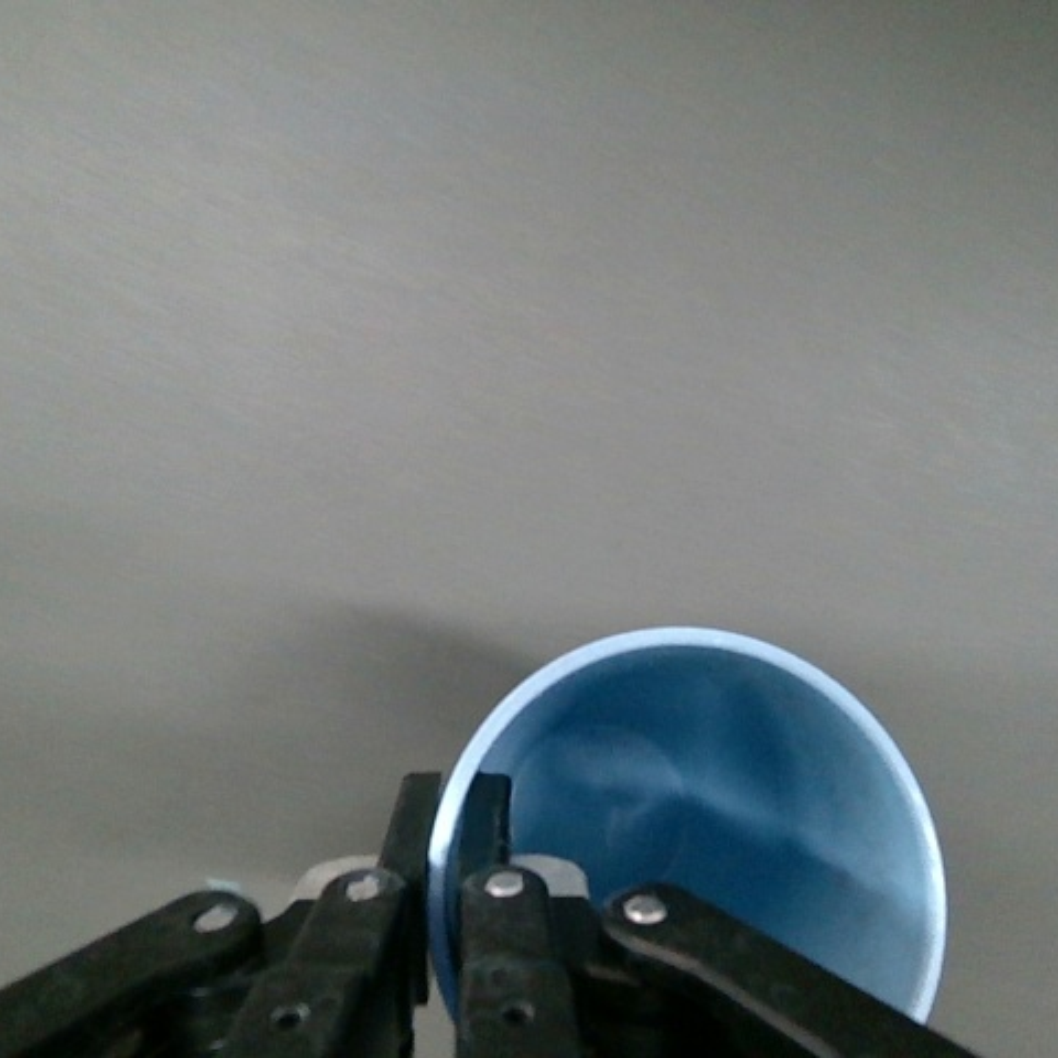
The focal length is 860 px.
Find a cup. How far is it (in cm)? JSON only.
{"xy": [693, 759], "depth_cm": 19.7}
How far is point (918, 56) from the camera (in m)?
0.227
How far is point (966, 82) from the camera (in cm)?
22.8
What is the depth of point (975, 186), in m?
0.230
